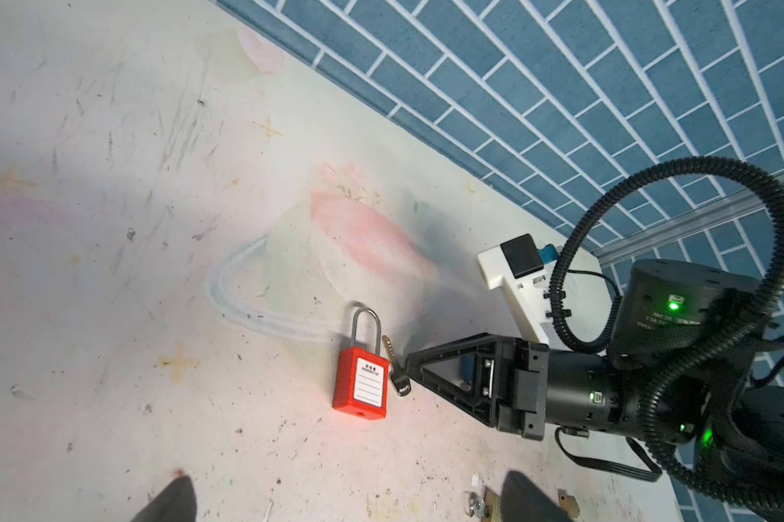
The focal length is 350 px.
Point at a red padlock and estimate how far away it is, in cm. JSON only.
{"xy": [364, 369], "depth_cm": 28.0}
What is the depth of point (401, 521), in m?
0.277
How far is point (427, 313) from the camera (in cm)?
37.9
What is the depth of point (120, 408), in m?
0.198
